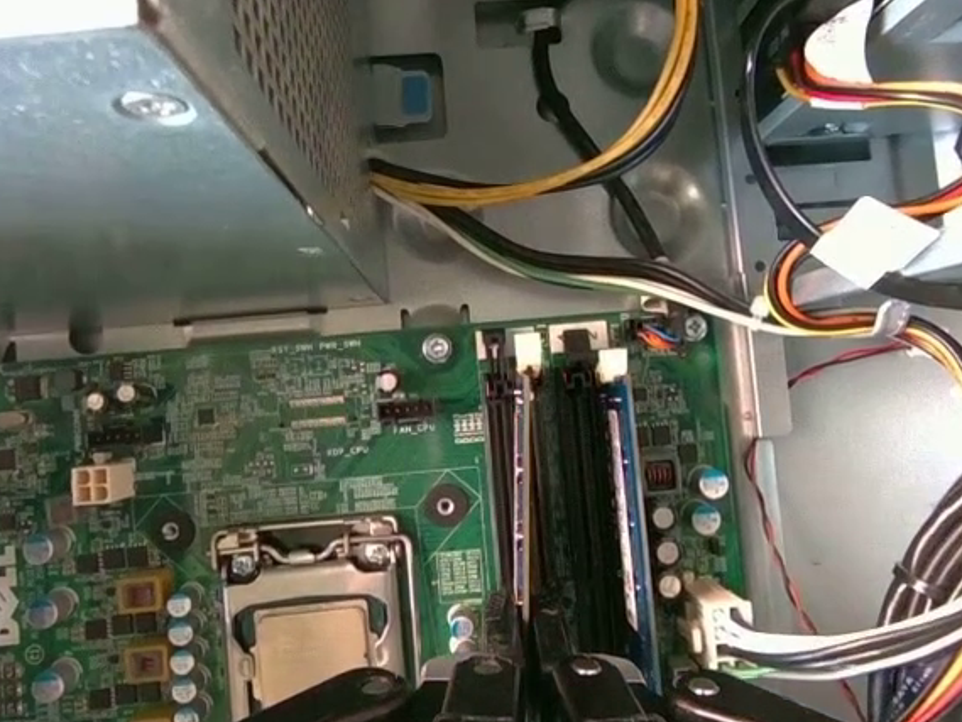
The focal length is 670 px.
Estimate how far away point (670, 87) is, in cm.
13.9
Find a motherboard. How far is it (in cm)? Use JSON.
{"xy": [193, 533], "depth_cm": 18.2}
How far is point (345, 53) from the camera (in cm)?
15.0
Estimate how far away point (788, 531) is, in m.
0.202
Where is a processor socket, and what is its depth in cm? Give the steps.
Pixel: (313, 589)
Opposite edges: (226, 625), (416, 602)
Size in the image = sqrt((416 - 226)**2 + (625 - 602)**2) = 191 px
Physical size ~ 5.0 cm
Distance = focal length * physical size / size in the image = 670 * 5.0 / 191 = 17.5 cm
